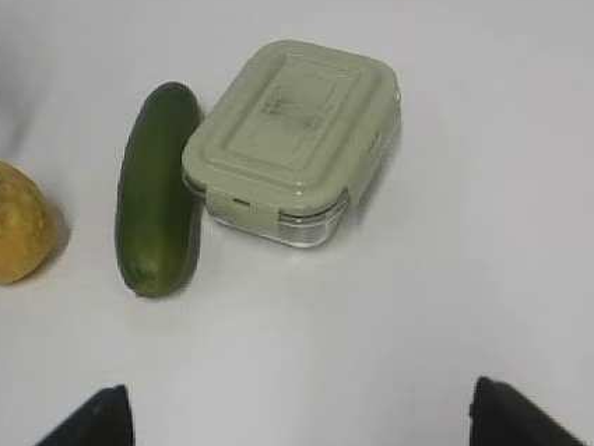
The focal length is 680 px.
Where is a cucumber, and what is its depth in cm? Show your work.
Position in the image: (158, 213)
Edges: (119, 190), (186, 190)
Apparent size = 186 - 119 = 67 px
Physical size ≈ 4.1 cm
Depth = focal length · physical size / apparent size = 680 · 4.1 / 67 = 41.6 cm
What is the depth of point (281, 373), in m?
0.391
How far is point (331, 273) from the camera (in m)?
0.431
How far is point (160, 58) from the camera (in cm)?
54.7
